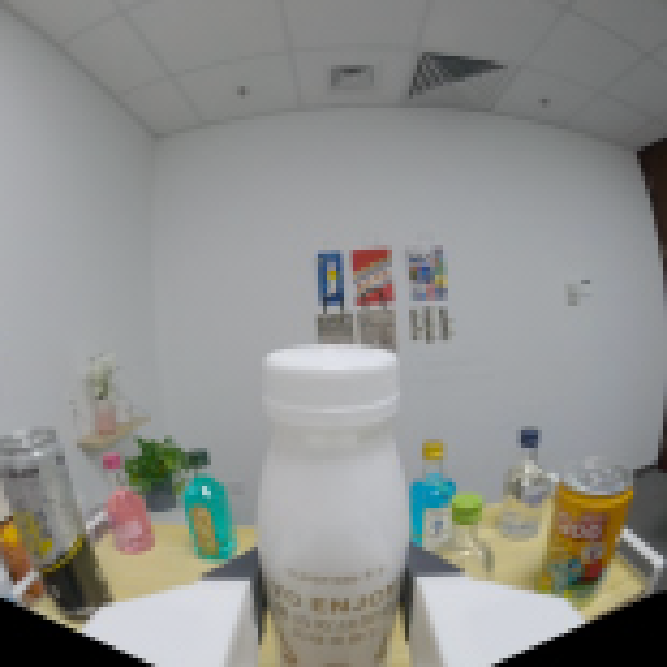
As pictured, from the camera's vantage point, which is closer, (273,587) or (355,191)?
(273,587)

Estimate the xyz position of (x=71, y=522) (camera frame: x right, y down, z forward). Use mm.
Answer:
(-173, 121, 178)

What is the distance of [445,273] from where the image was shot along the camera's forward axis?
78.86 inches

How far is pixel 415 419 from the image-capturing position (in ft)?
6.598

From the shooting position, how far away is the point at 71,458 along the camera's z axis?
1113 millimetres

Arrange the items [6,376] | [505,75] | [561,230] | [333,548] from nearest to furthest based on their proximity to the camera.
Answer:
[333,548]
[6,376]
[505,75]
[561,230]

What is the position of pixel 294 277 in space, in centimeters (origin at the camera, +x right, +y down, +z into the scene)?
(-20.7, -30.4, 200.7)

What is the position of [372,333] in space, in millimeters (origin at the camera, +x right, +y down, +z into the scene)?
(207, -2, 2007)

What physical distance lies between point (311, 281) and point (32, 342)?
1.403 m

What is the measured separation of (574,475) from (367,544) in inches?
7.08

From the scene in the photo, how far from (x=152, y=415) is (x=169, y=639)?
2068 mm

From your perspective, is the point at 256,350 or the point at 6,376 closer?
the point at 6,376

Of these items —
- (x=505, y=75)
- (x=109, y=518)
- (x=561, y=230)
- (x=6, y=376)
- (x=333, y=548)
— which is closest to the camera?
(x=333, y=548)

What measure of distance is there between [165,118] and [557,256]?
2.495 metres

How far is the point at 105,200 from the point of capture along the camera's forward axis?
148.3cm

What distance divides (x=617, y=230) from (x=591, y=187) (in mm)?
351

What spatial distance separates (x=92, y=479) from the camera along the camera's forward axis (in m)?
1.220

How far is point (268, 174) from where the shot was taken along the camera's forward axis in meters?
2.004

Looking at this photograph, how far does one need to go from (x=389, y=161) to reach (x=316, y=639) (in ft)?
7.315

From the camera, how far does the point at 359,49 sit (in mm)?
1418

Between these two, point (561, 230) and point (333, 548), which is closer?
point (333, 548)

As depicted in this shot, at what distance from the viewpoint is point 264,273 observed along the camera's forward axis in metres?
2.007

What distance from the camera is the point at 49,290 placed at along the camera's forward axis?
3.584ft
